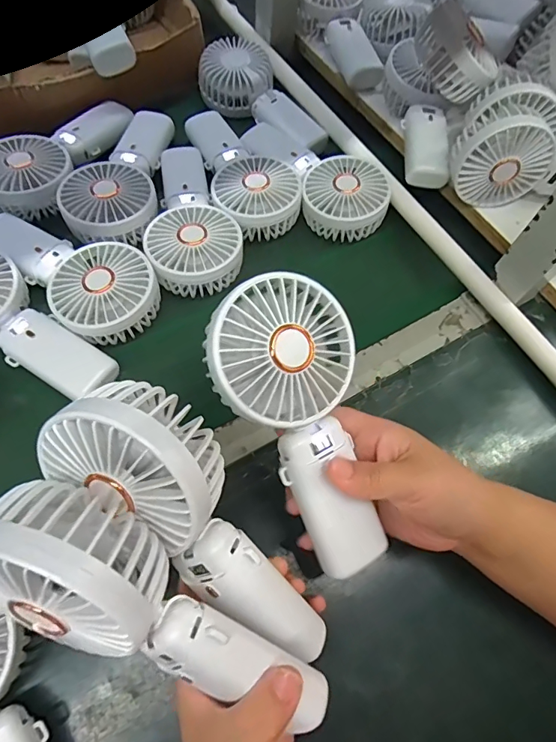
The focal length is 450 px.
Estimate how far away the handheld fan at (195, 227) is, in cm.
44.1
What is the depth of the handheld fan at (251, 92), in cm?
52.4
